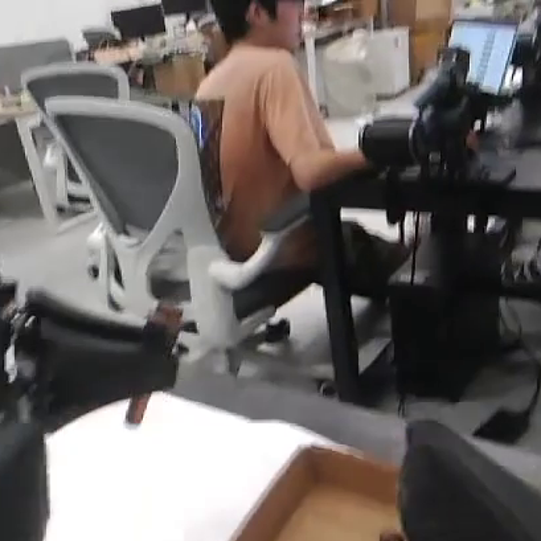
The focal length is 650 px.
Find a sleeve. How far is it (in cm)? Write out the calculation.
Pixel: (292, 118)
Edge pixels: (263, 120), (312, 99)
Apparent size = √((312 − 263)² + (120 − 99)²) = 53 px
Actual size ≈ 11.8 cm
Depth = focal length × actual size ÷ apparent size = 650 × 11.8 ÷ 53 = 144.7 cm
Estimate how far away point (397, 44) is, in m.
5.234
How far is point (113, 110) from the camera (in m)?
1.378
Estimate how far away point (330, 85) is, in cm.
516.8
